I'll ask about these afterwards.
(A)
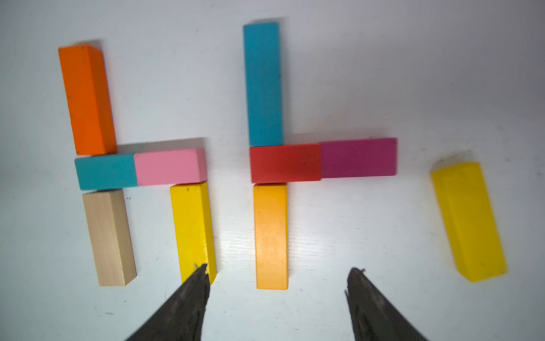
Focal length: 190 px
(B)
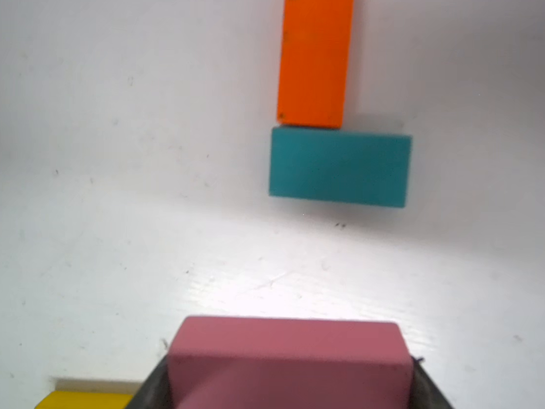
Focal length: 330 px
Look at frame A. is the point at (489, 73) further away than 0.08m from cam Yes
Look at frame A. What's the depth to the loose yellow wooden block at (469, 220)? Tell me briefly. 0.150m from the camera.
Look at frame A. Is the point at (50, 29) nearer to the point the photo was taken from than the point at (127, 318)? Yes
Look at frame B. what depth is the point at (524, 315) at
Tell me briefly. Roughly 0.147m.
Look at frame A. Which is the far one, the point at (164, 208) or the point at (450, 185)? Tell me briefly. Looks like the point at (164, 208).
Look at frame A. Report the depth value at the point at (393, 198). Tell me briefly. Roughly 0.168m.
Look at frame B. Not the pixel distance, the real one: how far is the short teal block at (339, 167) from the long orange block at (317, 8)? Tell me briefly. It's about 0.061m.
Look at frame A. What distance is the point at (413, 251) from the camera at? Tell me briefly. I'd say 0.172m.
